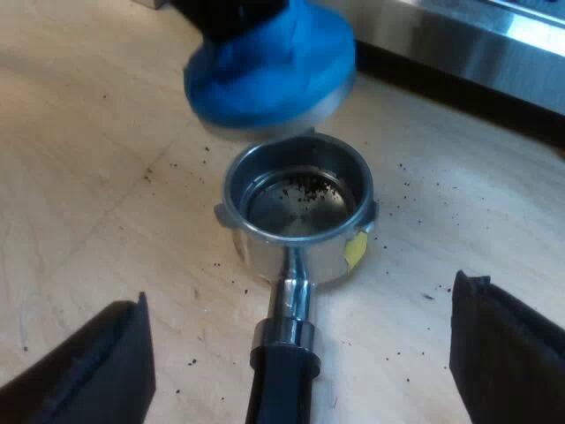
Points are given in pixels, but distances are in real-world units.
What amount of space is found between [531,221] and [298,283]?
11.5cm

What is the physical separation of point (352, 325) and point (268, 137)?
0.328 ft

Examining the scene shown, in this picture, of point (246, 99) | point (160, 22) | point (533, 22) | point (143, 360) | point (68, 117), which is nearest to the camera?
point (143, 360)

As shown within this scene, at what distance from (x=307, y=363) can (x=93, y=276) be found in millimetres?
106

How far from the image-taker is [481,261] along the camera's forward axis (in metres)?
0.235

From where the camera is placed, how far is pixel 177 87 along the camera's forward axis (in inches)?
11.97

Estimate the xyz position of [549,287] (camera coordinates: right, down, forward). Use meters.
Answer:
(0.108, 0.028, 0.227)

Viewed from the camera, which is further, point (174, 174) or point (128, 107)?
point (128, 107)

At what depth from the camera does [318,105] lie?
0.148 m

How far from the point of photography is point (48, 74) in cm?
31.3

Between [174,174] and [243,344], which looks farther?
[174,174]

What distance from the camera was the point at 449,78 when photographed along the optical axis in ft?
0.922

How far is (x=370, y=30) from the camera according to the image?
275 millimetres

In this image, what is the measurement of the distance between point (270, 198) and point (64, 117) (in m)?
0.131

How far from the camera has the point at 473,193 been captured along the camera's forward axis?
0.256 metres

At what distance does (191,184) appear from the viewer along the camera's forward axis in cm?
26.4

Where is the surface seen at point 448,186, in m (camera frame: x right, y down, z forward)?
(0.076, -0.017, 0.259)

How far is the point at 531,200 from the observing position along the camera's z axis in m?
0.253

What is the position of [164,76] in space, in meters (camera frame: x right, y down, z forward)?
(-0.072, -0.083, 0.309)

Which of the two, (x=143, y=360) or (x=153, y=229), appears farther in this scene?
(x=153, y=229)

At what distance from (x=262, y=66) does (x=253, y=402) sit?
0.353 feet

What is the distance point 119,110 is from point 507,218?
0.206m

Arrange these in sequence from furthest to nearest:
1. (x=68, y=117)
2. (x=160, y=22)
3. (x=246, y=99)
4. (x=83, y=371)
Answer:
1. (x=160, y=22)
2. (x=68, y=117)
3. (x=246, y=99)
4. (x=83, y=371)
